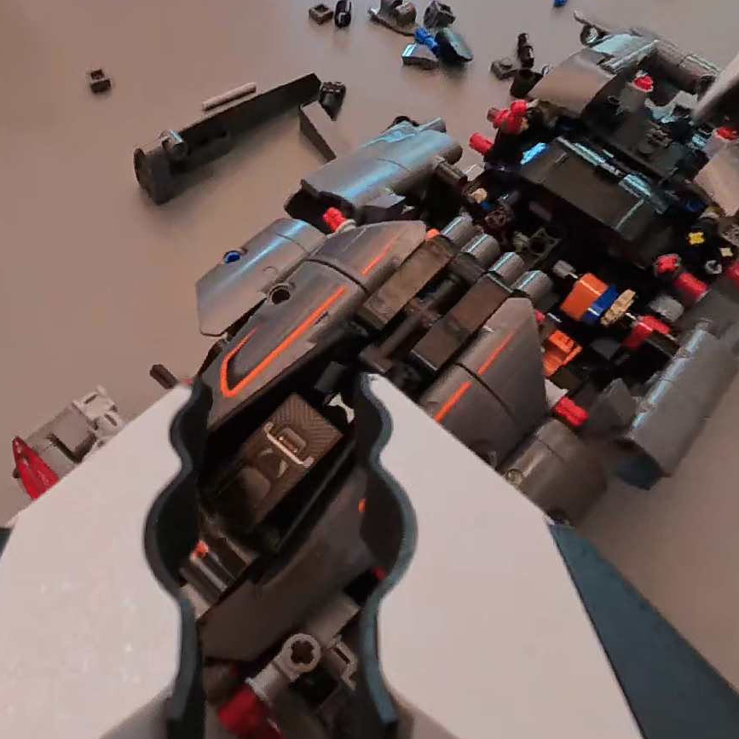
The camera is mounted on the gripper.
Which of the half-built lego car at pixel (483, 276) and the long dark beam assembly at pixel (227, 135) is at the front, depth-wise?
The half-built lego car is in front.
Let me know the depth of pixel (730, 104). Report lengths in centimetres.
Close to 25.2 cm.
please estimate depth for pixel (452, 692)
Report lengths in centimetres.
Roughly 6.9 cm.
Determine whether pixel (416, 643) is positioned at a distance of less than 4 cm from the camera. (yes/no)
No.
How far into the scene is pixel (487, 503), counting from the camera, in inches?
It's roughly 3.9 in from the lens.
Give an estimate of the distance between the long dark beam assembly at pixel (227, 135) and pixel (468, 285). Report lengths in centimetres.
They're about 14.3 cm apart.
